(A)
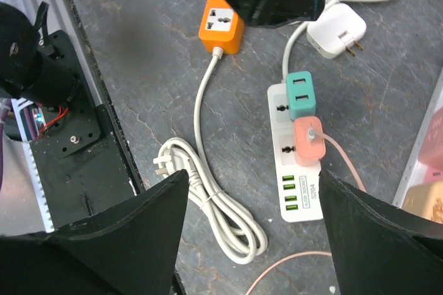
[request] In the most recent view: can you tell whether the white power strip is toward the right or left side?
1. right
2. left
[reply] 1
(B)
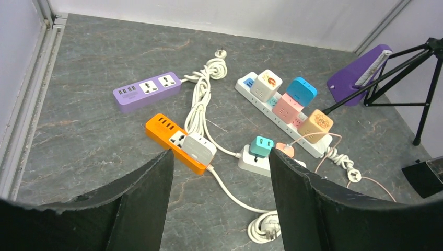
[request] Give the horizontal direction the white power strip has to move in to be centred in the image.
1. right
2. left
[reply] 2
